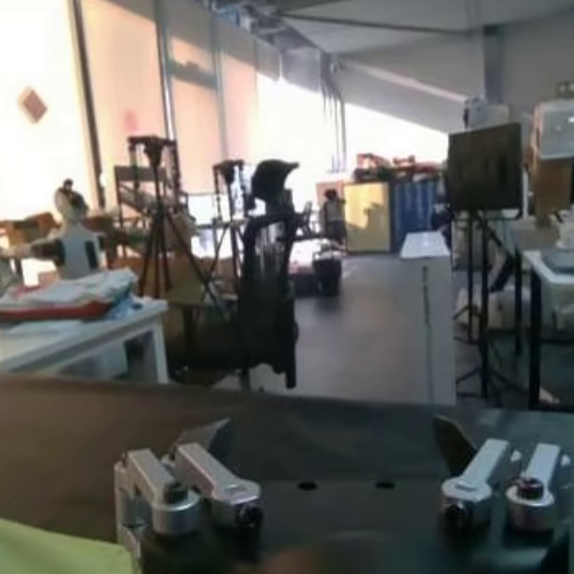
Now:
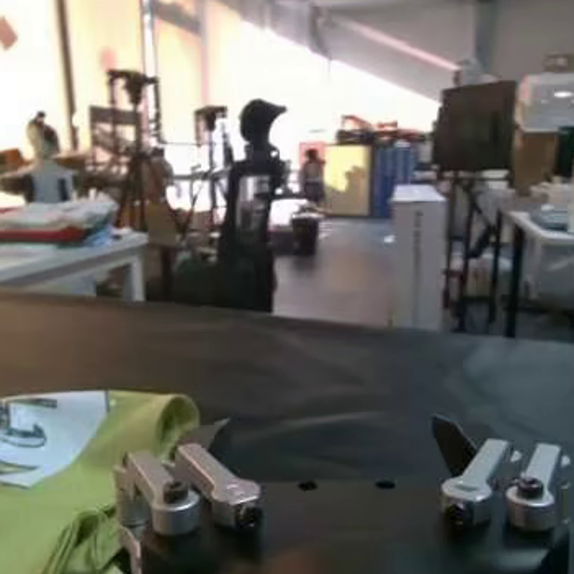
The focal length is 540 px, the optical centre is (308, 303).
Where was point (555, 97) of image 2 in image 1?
[569, 122]
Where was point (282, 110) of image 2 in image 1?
[294, 166]
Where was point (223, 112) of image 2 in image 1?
[240, 165]
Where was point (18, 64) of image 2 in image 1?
[47, 134]
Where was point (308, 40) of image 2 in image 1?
[321, 85]
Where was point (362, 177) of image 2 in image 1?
[381, 213]
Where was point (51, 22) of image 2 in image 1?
[76, 91]
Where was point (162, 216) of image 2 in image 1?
[185, 270]
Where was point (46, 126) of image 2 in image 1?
[73, 193]
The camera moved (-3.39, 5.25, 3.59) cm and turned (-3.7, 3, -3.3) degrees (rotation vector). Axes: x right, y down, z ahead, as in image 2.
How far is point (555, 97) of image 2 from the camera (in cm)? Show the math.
In image 1: (569, 122)
Lens distortion: small
Corrected for the turn = (569, 122) rotated by (3.7, -3, 3.3) degrees = (551, 102)
Disparity in y = 102 - 97 = 5 px, too small to triangulate
Depth by eye ≈ 614.2 cm
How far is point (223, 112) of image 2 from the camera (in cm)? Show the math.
In image 1: (240, 165)
Lens distortion: small
Corrected for the turn = (240, 165) rotated by (3.7, -3, 3.3) degrees = (219, 121)
Disparity in y = 121 - 112 = 9 px, too small to triangulate
Depth by eye ≈ 373.0 cm
